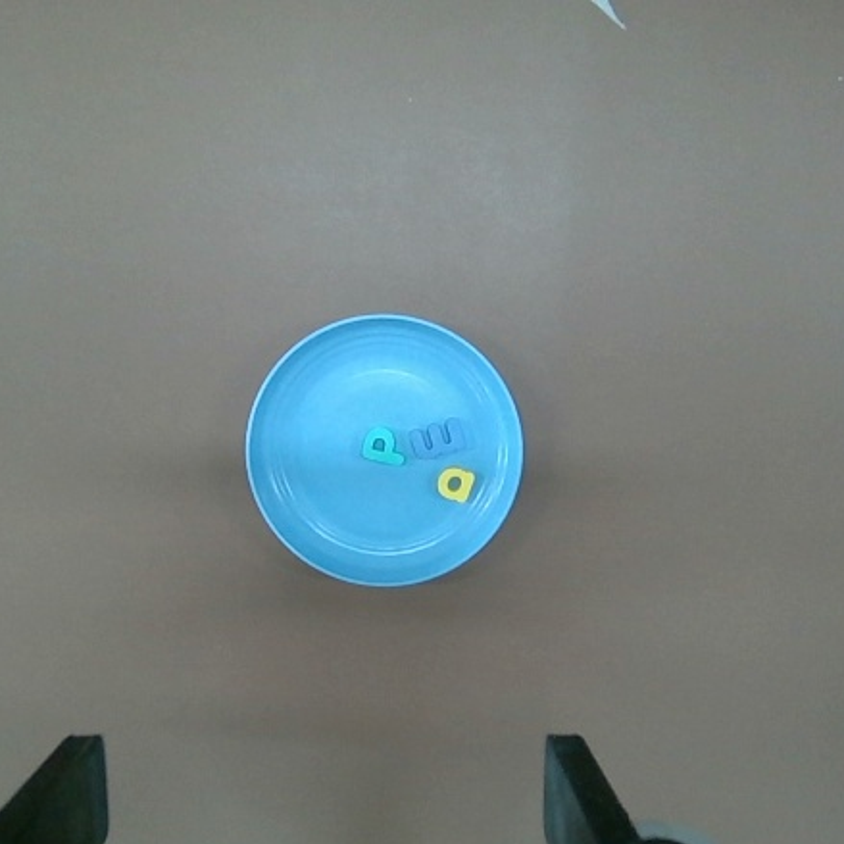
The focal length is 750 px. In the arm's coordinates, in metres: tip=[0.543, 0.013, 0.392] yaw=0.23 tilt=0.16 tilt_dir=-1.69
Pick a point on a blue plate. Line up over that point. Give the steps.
Blue plate: pixel (383, 437)
Going straight down, the gripper lands at: (390, 427)
Offset right in the picture ~ -0.005 m
Offset up in the picture ~ -0.006 m
Picture right, in the arm's axes = (cos(yaw), sin(yaw)) = (cos(0.23), sin(0.23)) = (0.974, 0.228)
Picture up, in the arm's axes = (-sin(yaw), cos(yaw)) = (-0.228, 0.974)
Move = offset right * picture right + offset up * picture up = -0.005 * (0.974, 0.228) + (-0.006) * (-0.228, 0.974) = (-0.004, -0.007) m
New position = tip + move = (0.543, 0.013) + (-0.004, -0.007) = (0.539, 0.006) m
Distance to move = sqrt((-0.004)**2 + (-0.007)**2) = 0.008 m
Lined up before moving (within 0.02 m)? 0.008 < 0.02, so yes
